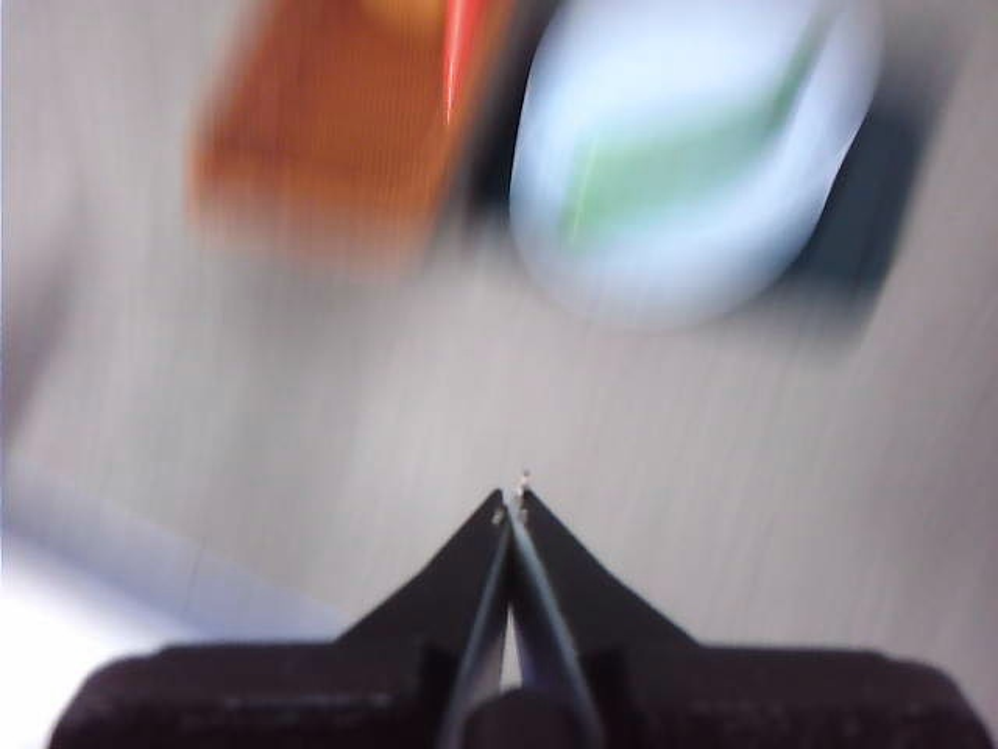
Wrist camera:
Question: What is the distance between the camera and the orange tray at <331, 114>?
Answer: 543 millimeters

